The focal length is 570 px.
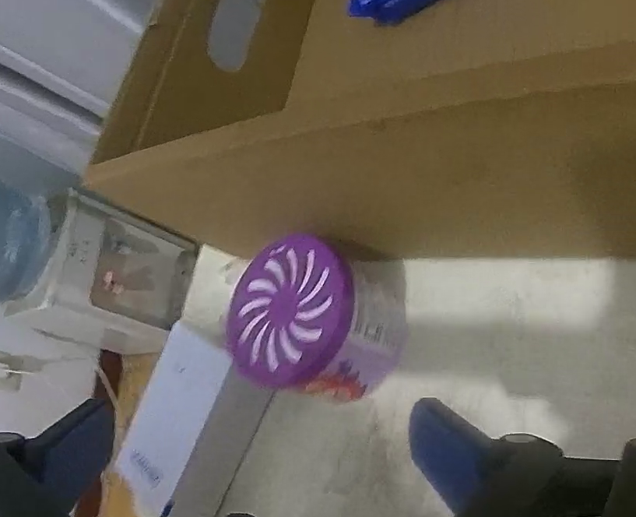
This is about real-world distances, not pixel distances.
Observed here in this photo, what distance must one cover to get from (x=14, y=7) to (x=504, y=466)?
0.645m

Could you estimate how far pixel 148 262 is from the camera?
4.180ft

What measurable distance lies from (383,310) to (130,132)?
160 millimetres

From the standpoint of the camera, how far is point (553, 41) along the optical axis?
25.4 cm

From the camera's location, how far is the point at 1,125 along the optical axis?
0.850 meters

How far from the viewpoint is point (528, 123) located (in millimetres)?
132

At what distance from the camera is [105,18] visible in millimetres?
553

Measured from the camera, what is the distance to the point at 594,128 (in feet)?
0.409

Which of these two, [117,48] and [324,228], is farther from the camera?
[117,48]

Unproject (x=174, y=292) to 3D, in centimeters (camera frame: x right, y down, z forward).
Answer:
(-33.3, 7.9, 132.4)

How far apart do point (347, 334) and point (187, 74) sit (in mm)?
186

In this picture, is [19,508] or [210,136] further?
[210,136]

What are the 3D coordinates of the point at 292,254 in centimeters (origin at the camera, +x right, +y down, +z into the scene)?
(-1.1, -0.1, 24.2)

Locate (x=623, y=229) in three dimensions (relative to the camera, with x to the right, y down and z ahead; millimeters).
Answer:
(102, -10, 174)

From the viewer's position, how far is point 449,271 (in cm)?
25.2

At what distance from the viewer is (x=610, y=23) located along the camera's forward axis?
0.235 metres

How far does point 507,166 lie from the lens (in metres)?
0.156

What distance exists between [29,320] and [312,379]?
114.0 centimetres

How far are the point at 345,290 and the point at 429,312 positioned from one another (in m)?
0.049

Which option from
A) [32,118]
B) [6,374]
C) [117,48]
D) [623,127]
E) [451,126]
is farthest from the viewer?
[6,374]

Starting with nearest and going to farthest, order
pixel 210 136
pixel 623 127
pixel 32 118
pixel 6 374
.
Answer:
pixel 623 127 → pixel 210 136 → pixel 32 118 → pixel 6 374

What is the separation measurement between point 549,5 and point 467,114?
0.178m

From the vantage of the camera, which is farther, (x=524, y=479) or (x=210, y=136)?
(x=210, y=136)
